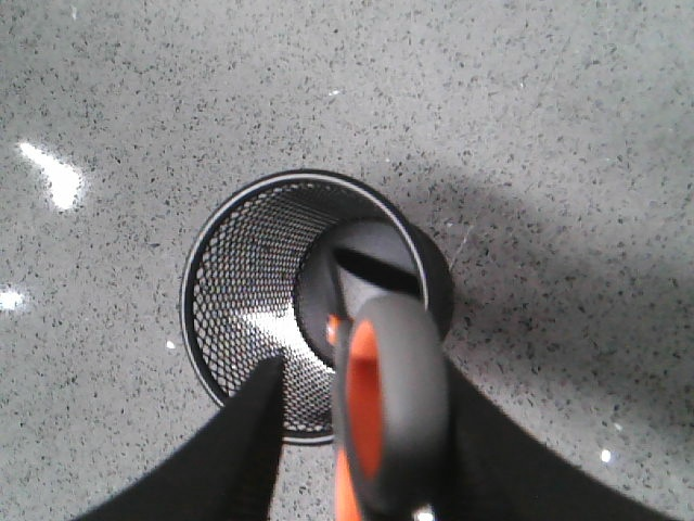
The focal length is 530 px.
> What's the straight distance from the spot at column 370, row 34 over to the spot at column 434, row 467?
A: 6.0 cm
B: 3.0 cm
C: 24.1 cm
D: 12.0 cm
C
> Let me know the depth of the spot at column 434, row 467.
A: 4.2 cm
B: 8.7 cm
B
> Tell me how far into the scene the spot at column 370, row 34 sits, measured from the camera.
A: 27.7 cm
B: 15.0 cm
A
> What's farther from the viewpoint: the spot at column 416, row 500 or the spot at column 15, row 65?
A: the spot at column 416, row 500
B: the spot at column 15, row 65
B
